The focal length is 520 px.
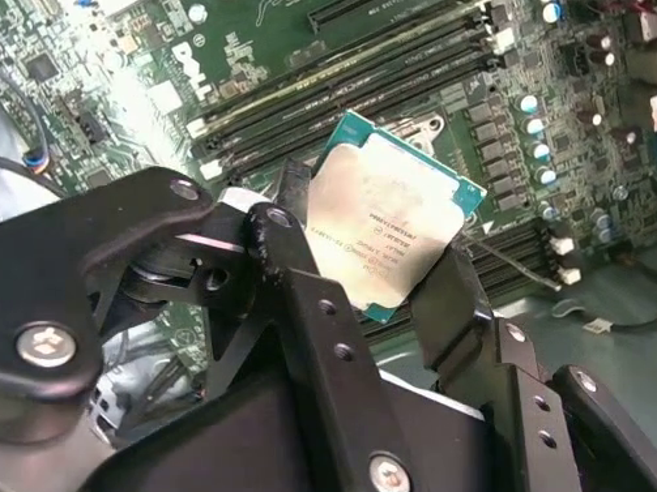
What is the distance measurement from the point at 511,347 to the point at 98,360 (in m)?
0.085

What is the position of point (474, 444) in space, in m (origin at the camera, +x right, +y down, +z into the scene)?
(0.024, 0.033, 0.084)

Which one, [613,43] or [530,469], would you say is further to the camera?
[613,43]

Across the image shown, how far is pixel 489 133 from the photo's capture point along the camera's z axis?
0.261m

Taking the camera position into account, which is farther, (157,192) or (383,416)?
(157,192)

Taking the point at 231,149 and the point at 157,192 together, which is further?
the point at 231,149

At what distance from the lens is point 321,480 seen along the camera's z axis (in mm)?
61

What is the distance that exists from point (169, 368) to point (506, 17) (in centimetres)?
27.9

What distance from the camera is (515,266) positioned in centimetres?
29.9

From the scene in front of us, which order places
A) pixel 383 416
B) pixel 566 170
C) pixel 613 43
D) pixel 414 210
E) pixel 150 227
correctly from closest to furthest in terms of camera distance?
pixel 383 416, pixel 150 227, pixel 414 210, pixel 613 43, pixel 566 170

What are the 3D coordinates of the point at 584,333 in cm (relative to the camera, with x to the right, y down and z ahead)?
(13.7, 4.7, 27.2)

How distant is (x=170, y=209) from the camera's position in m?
0.096

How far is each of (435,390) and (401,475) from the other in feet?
0.217

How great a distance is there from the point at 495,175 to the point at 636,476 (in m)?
0.202

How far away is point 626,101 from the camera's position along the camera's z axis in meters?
0.257

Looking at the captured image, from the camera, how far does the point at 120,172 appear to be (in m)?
0.271

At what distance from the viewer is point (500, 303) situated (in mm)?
310

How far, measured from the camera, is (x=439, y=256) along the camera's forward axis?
0.485 ft

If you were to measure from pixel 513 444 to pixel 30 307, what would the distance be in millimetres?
72

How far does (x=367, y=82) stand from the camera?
0.254m

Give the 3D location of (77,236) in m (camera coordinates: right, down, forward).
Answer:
(-0.038, -0.001, 0.079)

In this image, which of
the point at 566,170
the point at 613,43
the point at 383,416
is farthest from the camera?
the point at 566,170

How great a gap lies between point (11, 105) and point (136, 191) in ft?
0.682
